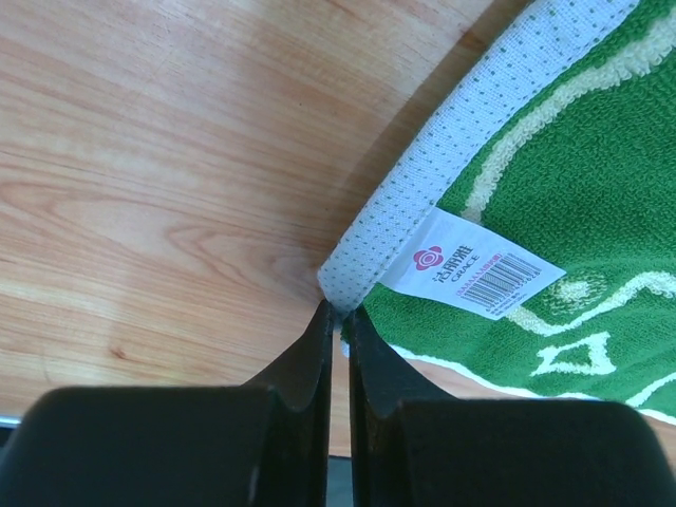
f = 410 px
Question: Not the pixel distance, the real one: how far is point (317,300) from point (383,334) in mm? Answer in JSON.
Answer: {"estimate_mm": 29}

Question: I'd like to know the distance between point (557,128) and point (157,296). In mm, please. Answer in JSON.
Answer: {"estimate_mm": 132}

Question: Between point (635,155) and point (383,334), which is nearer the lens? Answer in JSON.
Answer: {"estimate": "point (635,155)"}

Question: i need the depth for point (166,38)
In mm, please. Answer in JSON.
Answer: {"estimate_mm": 82}

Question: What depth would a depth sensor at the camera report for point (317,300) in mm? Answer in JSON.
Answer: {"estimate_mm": 149}

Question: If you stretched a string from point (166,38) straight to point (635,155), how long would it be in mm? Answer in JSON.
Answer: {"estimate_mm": 113}

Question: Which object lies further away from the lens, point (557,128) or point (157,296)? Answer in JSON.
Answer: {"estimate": "point (157,296)"}

